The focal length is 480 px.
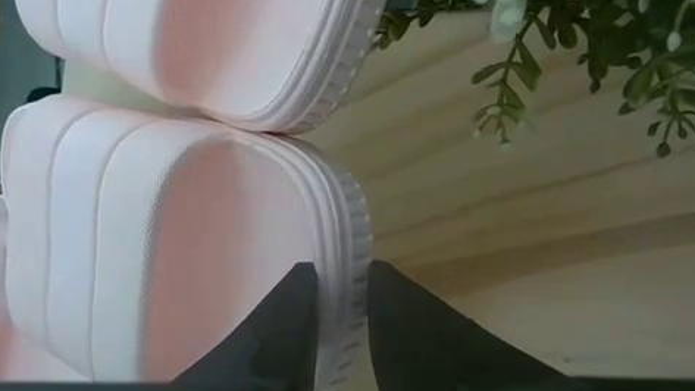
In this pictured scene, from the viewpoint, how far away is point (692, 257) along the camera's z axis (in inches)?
8.35

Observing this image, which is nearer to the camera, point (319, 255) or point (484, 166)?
point (319, 255)

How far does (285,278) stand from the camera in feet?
0.309

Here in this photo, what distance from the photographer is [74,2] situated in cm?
14.6

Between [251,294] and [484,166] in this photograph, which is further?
[484,166]

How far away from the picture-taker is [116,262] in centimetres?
12.4

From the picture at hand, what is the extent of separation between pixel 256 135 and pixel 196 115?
0.026 meters

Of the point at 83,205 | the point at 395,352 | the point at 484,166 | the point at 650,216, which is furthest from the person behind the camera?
the point at 484,166

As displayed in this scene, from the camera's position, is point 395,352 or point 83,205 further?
point 83,205

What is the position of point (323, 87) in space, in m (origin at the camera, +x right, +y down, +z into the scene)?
(-0.006, -0.025, 0.111)

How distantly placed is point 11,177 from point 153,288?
0.075 metres

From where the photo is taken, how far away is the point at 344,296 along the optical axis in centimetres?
10.7

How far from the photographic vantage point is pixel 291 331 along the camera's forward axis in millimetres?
71

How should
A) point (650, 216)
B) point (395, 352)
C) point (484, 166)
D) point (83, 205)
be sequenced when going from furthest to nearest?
point (484, 166) → point (650, 216) → point (83, 205) → point (395, 352)

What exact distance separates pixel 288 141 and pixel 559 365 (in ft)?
0.647

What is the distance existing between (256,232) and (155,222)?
0.026m

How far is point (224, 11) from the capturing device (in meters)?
0.122

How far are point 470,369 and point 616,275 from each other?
0.198 meters

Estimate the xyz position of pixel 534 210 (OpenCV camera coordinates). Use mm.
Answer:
(94, 8, 251)

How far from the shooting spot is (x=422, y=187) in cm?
29.0

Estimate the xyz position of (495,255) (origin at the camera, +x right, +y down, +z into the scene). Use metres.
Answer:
(0.078, 0.032, 0.262)

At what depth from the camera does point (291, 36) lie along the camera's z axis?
0.360 feet

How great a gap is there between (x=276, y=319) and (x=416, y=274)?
224mm
